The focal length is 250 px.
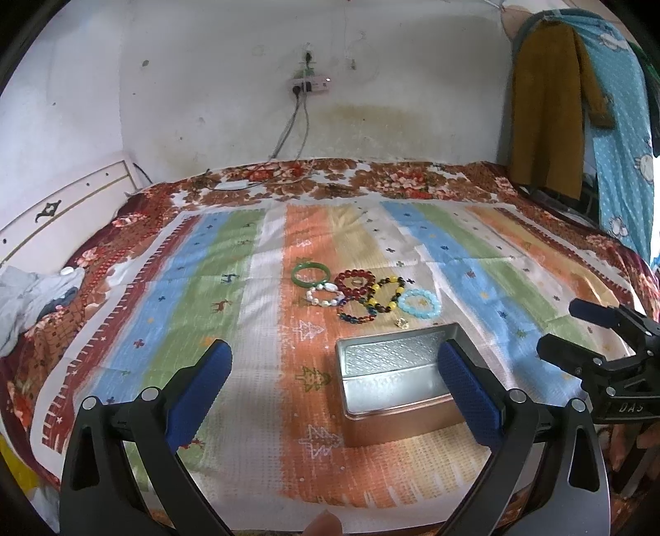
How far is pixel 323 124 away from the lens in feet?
3.344

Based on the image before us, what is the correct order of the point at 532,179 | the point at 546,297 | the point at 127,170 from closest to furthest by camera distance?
the point at 546,297 → the point at 127,170 → the point at 532,179

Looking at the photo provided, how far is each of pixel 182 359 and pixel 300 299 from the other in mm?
209

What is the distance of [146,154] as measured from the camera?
915 mm

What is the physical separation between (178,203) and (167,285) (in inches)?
23.06

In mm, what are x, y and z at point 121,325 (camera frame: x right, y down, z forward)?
(-380, 94, 325)

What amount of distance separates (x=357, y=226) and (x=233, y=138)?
0.793 metres

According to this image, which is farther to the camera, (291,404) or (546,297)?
(546,297)

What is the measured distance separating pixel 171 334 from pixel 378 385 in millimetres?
309

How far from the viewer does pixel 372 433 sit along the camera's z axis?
19.1 cm

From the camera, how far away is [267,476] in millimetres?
172

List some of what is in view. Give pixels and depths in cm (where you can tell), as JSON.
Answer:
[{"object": "pale blue bracelet", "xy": [420, 303]}, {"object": "open metal tin", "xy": [396, 383], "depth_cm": 27.1}, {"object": "green bangle", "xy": [310, 275]}, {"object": "power strip", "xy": [309, 85], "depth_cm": 86.7}, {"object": "red bracelet", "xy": [357, 282]}, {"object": "white bracelet", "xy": [326, 297]}]

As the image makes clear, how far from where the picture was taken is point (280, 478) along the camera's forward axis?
0.561 feet

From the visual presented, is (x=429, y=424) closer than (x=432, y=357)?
Yes

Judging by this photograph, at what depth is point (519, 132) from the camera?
0.866 m

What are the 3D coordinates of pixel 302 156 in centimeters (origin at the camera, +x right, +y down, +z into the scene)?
(-14.9, -54.1, 109.0)

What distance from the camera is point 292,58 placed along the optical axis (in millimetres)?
817

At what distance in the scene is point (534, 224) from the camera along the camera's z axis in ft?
2.491
